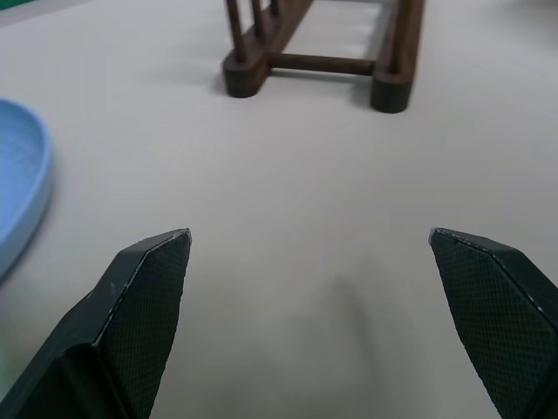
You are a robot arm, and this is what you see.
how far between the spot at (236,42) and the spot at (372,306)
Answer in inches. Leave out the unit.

7.2

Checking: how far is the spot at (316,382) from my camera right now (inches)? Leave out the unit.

4.1

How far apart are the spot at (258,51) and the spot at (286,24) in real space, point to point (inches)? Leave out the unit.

2.0

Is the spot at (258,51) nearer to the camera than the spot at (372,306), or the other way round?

spot at (372,306)

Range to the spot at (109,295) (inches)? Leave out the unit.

2.5

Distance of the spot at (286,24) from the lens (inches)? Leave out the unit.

10.3

